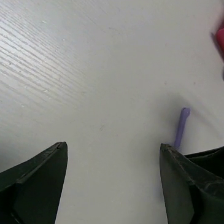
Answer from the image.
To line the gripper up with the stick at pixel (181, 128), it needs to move 9.9 cm to the right.
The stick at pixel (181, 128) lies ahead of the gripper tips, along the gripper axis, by 15.1 cm.
